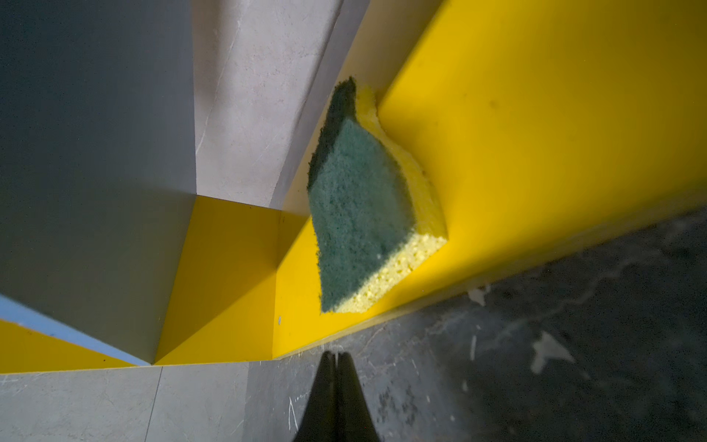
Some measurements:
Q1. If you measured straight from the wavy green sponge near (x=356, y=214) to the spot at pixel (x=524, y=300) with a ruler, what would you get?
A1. 6.2 cm

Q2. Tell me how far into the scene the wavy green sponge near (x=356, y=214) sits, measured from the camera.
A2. 10.4 cm

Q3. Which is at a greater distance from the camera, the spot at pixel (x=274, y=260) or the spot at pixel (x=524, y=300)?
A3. the spot at pixel (x=274, y=260)

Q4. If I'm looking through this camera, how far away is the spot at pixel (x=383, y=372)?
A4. 12.4 cm

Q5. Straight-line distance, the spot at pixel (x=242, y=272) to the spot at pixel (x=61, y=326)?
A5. 22.8 cm

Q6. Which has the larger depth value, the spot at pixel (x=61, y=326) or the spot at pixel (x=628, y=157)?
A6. the spot at pixel (x=61, y=326)

